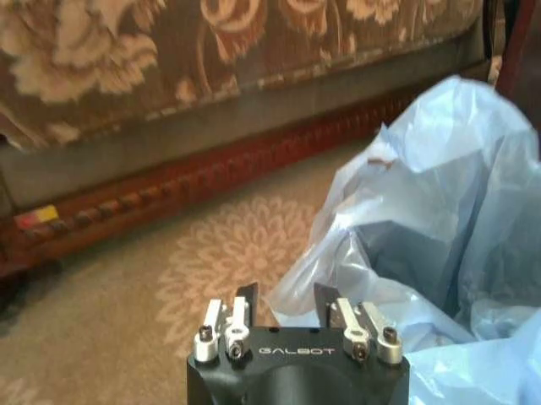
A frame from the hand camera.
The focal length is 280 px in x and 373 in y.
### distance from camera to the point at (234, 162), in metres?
Roughly 0.67 metres.

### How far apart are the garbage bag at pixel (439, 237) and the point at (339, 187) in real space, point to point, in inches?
Somewhere around 4 inches.

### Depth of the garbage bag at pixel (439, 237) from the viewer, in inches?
Looks like 11 inches.

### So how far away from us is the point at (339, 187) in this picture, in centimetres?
Roughly 30 centimetres.

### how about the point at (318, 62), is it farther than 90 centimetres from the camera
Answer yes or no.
No.

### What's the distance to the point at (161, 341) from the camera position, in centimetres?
The camera is 49 centimetres from the point at (161, 341).

